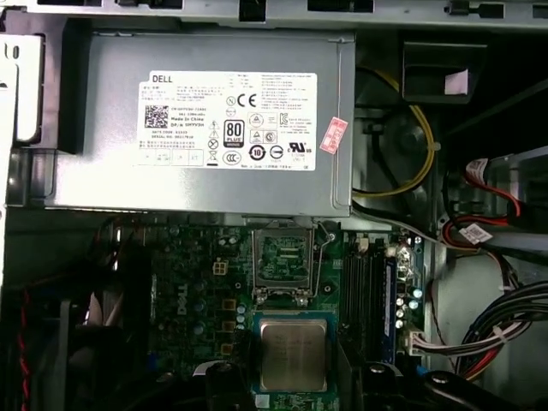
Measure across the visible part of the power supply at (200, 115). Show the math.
Actual size ≈ 7.7 cm
Edge pixels: (198, 211), (203, 34)
Apparent size = sqrt((203 - 198)^2 + (211 - 34)^2) = 177 px
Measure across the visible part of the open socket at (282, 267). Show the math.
Actual size ≈ 5.4 cm
Edge pixels: (282, 293), (283, 228)
Apparent size = sqrt((283 - 282)^2 + (293 - 228)^2) = 65 px
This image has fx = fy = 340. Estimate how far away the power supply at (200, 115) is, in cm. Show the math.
Distance = focal length * actual size / apparent size = 340 * 7.7 / 177 = 14.8 cm
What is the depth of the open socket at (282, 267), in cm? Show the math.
Distance = focal length * actual size / apparent size = 340 * 5.4 / 65 = 28.2 cm
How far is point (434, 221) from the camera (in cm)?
29.0
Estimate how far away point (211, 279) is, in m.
0.28
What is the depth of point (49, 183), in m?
0.14
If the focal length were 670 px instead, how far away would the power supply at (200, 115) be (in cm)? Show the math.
Distance = focal length * actual size / apparent size = 670 * 7.7 / 177 = 29.1 cm
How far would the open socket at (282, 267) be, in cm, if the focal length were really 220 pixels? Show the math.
Distance = focal length * actual size / apparent size = 220 * 5.4 / 65 = 18.3 cm
